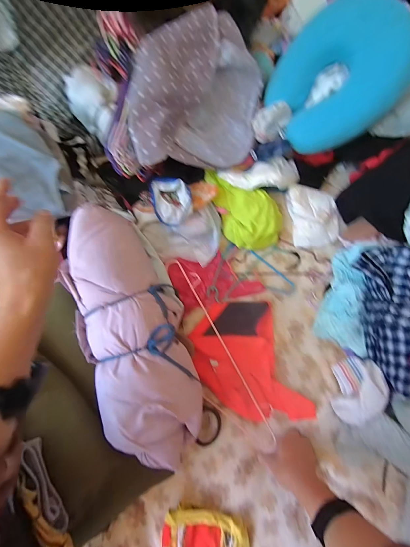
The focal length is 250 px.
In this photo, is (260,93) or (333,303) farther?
(260,93)

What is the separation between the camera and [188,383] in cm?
43.8

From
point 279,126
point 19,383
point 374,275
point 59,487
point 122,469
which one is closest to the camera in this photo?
point 19,383

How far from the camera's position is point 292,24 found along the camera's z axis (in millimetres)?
682

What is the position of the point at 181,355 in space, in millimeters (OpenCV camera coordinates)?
(-46, 160, 492)

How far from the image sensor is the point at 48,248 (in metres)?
0.273

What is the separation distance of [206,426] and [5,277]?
471 millimetres

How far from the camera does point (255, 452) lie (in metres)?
0.537

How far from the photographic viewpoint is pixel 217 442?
52.3cm

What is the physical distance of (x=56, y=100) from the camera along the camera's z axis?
0.596 m

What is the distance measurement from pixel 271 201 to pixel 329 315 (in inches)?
11.63

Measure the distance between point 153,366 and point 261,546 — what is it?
16.50 inches

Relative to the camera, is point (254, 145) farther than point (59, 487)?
Yes

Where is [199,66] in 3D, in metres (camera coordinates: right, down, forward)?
(-0.013, -0.455, 0.551)

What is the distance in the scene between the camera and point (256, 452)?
537mm

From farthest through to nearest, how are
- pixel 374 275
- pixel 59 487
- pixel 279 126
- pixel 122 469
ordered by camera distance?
pixel 279 126, pixel 374 275, pixel 122 469, pixel 59 487

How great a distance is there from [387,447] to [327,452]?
0.368 ft

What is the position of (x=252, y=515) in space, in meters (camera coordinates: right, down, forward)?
(0.096, 0.486, 0.507)

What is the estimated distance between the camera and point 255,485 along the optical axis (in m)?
0.516

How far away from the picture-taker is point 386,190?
55.3cm

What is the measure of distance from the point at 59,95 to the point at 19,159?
26.0cm

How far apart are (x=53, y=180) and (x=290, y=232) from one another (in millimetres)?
538

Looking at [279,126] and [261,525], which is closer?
[261,525]
